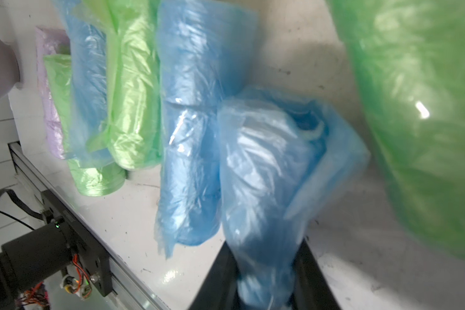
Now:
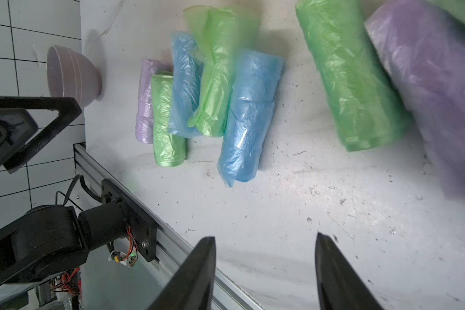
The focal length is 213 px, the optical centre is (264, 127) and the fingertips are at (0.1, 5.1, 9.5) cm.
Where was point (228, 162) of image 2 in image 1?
[164, 216]
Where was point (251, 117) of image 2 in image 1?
[191, 138]
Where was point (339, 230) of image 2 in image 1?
out of view
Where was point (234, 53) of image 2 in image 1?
[150, 6]
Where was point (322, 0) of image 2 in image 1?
out of view
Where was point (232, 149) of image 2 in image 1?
[167, 194]
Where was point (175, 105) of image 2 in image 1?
[78, 109]
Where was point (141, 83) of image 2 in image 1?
[38, 69]
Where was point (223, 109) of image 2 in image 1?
[151, 119]
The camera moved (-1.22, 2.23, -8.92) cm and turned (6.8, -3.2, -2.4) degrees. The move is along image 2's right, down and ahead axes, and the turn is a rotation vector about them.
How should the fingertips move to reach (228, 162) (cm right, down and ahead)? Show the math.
In image 1: (164, 216)
Lens distortion: small
With the camera's turn undone = (164, 216) rotated by (-6.8, 3.2, 2.4) degrees = (169, 240)
Parallax in y = 240 - 162 = 78 px
Pixels from centre = 240 - 127 = 113 px
Depth = (focal length * move down - pixels from centre * move ahead) / parallax = (213 * 2.23 - 113 * (-8.92)) / 78 = (474.99 - (-1007.96)) / 78 = 1482.95 / 78 = 19.0 cm
Right of the camera = (x - centre x) * depth / focal length = (228 - 264) * 19.0 / 213 = -3.2 cm
Down from the camera = (y - centre y) * depth / focal length = (162 - 127) * 19.0 / 213 = 3.1 cm
From the fingertips = (right, down, depth) - fingertips = (-3.2, 3.1, 19.0) - (0.1, 5.1, 9.5) = (-3.3, -2.0, 9.5) cm
Is that point where the fingertips would close? no
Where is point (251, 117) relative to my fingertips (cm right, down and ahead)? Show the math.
In image 1: (191, 138)
Lens distortion: small
With the camera's turn undone = (191, 138) rotated by (-6.8, 3.2, 2.4) degrees = (202, 160)
Parallax in x = 202 - 251 = -49 px
Pixels from centre = 202 - 264 = -62 px
Depth = (focal length * move right - pixels from centre * move ahead) / parallax = (213 * (-1.22) - (-62) * (-8.92)) / (-49) = (-259.86 - 553.04) / (-49) = -812.9 / (-49) = 16.6 cm
Right of the camera = (x - centre x) * depth / focal length = (251 - 264) * 16.6 / 213 = -1.0 cm
Down from the camera = (y - centre y) * depth / focal length = (117 - 127) * 16.6 / 213 = -0.8 cm
From the fingertips = (right, down, depth) - fingertips = (-1.0, -0.8, 16.6) - (0.1, 5.1, 9.5) = (-1.1, -5.9, 7.1) cm
Is that point where the fingertips would close? no
